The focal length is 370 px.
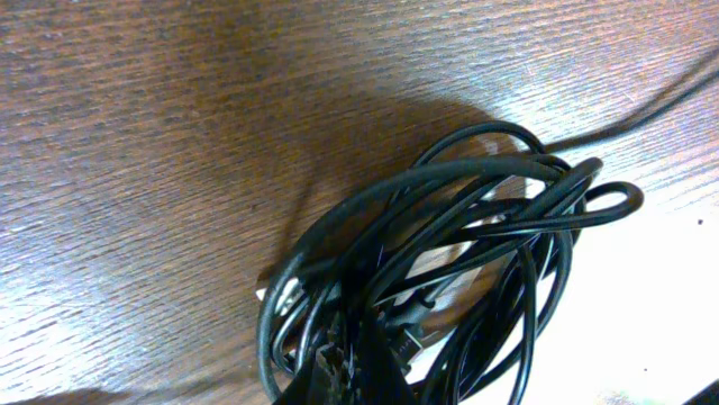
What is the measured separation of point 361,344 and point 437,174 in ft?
0.172

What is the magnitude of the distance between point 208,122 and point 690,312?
0.346 m

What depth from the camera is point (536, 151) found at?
12.4 centimetres

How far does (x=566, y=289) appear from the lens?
0.177m

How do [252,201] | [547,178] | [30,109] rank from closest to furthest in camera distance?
[30,109]
[252,201]
[547,178]

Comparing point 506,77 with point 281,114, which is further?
point 506,77

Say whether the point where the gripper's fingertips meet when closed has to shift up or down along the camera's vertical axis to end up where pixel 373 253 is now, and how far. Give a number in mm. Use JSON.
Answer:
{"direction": "up", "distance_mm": 19}

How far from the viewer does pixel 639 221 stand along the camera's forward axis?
0.585ft

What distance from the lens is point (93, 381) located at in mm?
95

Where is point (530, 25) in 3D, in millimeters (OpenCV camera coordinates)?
(49, -52, 105)

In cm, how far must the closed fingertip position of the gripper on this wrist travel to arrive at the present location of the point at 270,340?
3.2

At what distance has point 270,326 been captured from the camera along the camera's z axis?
0.109 metres

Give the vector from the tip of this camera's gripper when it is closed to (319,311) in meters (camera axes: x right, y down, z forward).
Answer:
(-0.011, -0.002, 0.011)

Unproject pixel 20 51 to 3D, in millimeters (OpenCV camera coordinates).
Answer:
(-60, -27, 64)

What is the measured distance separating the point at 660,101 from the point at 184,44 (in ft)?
0.566

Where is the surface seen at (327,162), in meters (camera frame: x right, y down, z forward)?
(-0.009, -0.011, 0.097)

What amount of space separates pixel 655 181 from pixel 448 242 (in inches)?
4.98

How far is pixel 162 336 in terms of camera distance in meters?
0.098

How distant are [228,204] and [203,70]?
0.103 feet

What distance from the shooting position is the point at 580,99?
126mm

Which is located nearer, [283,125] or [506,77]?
[283,125]

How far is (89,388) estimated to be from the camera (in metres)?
0.096

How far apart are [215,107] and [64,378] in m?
0.079

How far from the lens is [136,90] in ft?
0.240

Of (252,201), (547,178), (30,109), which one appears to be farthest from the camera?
(547,178)

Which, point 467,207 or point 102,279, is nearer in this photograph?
point 102,279

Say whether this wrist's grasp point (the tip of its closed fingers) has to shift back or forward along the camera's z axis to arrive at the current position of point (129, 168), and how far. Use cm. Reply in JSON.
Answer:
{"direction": "back", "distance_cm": 1.7}
